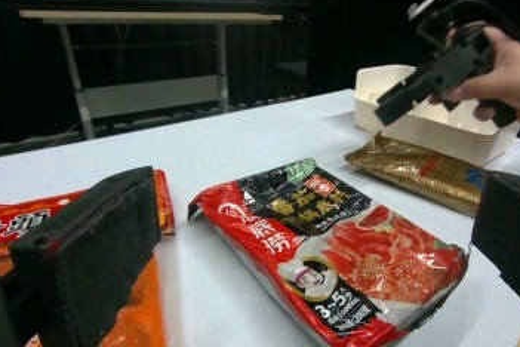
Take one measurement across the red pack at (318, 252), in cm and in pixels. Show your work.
Real size ≈ 19.8 cm
Edge pixels: (211, 189), (427, 317)
Size in the image = √((427 − 211)² + (317 − 189)²) = 251 px
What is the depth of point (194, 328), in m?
0.21
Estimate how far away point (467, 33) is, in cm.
32.3
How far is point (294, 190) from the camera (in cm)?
33.2
